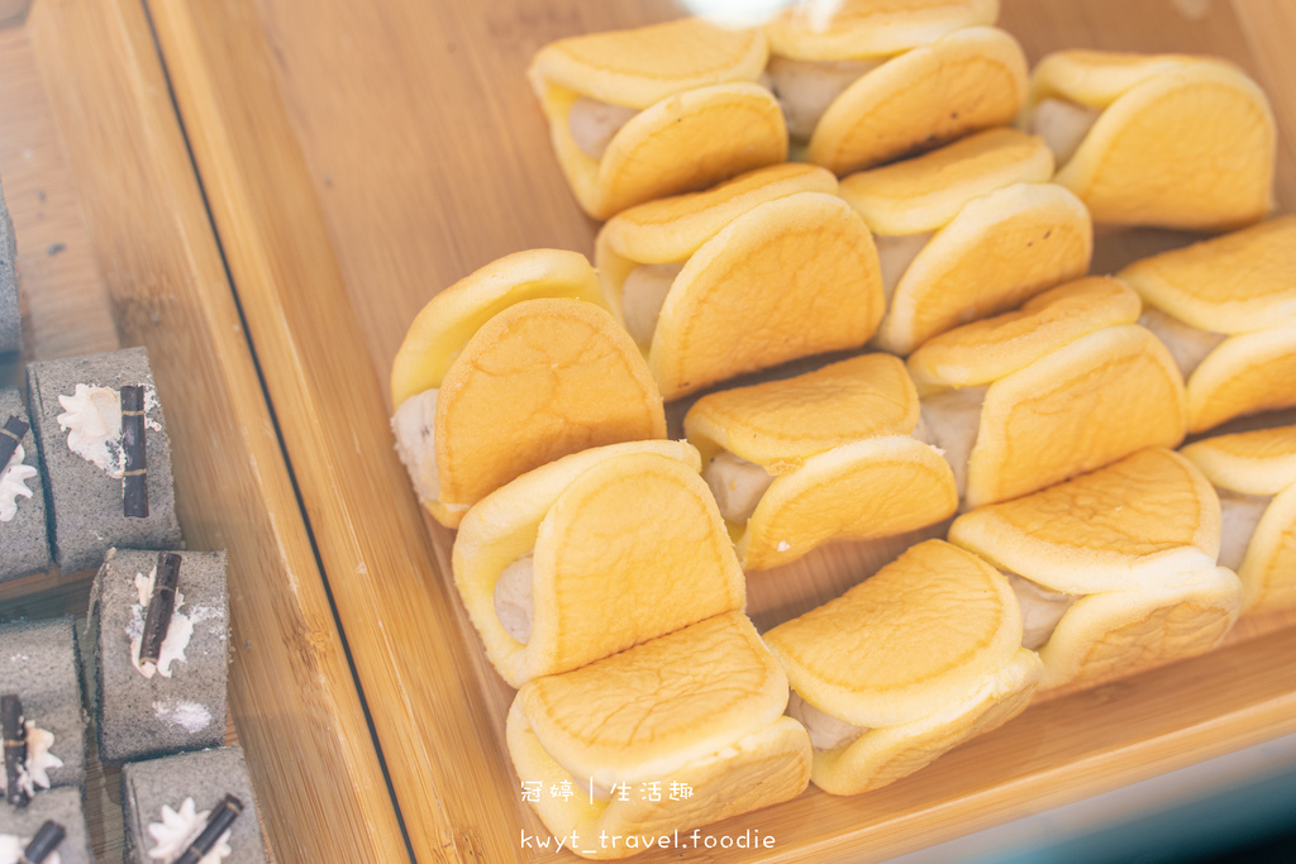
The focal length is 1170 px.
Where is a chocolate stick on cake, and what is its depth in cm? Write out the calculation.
Position in the image: (133, 453)
Endpoints: (130, 385), (137, 518)
Size in pixels = sqrt((137 - 130)**2 + (518 - 385)**2) = 133 px
Physical size ~ 3.6 cm
Depth = focal length * physical size / size in pixels = 1170 * 3.6 / 133 = 31.7 cm
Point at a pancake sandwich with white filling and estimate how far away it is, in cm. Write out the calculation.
Position in the image: (1114, 568)
Endpoints: (951, 539), (1235, 576)
Size in pixels = sqrt((1235 - 951)**2 + (576 - 539)**2) = 286 px
Physical size ~ 8.9 cm
Depth = focal length * physical size / size in pixels = 1170 * 8.9 / 286 = 36.4 cm
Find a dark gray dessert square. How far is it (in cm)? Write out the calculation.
Position in the image: (100, 478)
Endpoints: (82, 359), (113, 545)
Size in pixels = sqrt((113 - 82)**2 + (545 - 359)**2) = 189 px
Physical size ~ 5.2 cm
Depth = focal length * physical size / size in pixels = 1170 * 5.2 / 189 = 32.2 cm
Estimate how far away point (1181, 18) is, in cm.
45.1
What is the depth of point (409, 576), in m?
0.367
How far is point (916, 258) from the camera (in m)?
0.379
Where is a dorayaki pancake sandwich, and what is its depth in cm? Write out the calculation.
Position in the image: (592, 557)
Endpoints: (466, 604), (716, 514)
Size in pixels = sqrt((716 - 466)**2 + (604 - 514)**2) = 266 px
Physical size ~ 7.7 cm
Depth = focal length * physical size / size in pixels = 1170 * 7.7 / 266 = 33.9 cm
